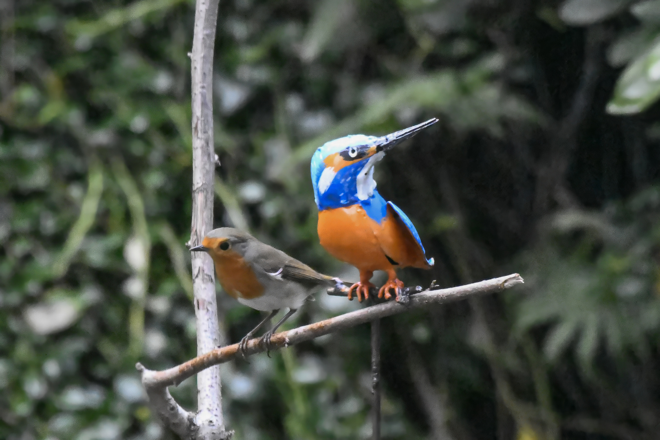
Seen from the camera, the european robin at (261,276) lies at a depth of 87.6 centimeters.
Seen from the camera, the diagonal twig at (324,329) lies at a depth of 82.1 centimeters.
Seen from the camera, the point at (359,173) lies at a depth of 85.0 centimeters.
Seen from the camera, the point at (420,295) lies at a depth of 81.4 centimeters.
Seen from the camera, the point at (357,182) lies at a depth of 85.0 centimeters.
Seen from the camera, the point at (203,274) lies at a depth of 100.0 centimeters.
